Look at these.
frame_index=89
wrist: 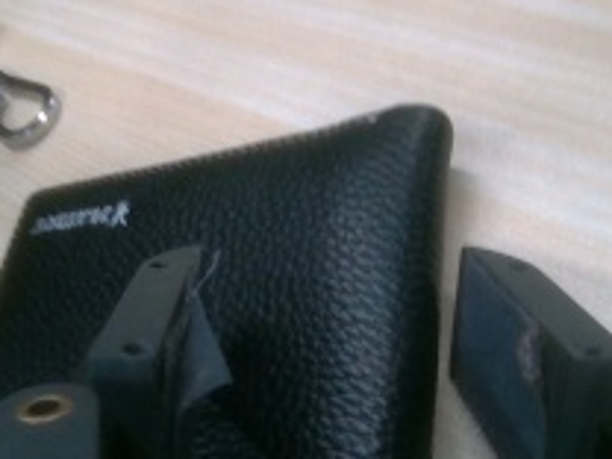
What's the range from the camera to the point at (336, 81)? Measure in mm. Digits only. 157
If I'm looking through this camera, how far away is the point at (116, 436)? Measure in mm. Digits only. 70
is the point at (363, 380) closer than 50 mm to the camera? Nope
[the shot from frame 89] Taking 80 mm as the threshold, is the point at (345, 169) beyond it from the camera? Yep
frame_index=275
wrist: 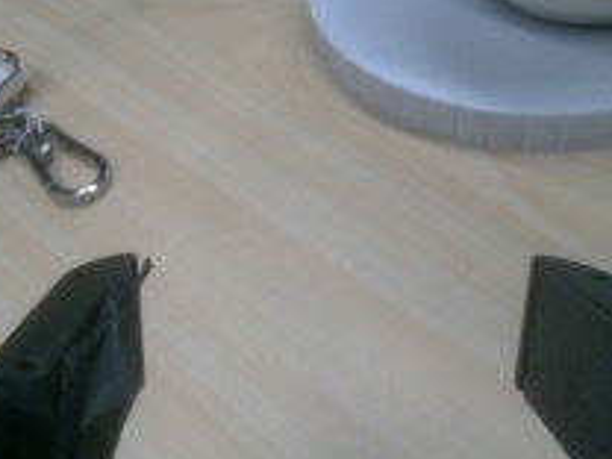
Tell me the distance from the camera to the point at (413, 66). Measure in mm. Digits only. 216
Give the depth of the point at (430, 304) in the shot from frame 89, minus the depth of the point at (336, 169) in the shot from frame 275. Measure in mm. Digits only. -116
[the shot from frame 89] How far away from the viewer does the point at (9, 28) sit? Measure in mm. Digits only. 239
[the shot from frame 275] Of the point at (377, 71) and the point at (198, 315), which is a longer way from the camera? point at (377, 71)
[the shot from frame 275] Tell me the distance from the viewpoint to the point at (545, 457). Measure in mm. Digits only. 149
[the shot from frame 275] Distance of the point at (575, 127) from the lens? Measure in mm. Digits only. 197
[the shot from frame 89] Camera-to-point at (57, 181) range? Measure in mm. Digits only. 183
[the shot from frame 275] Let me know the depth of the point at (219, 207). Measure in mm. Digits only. 208
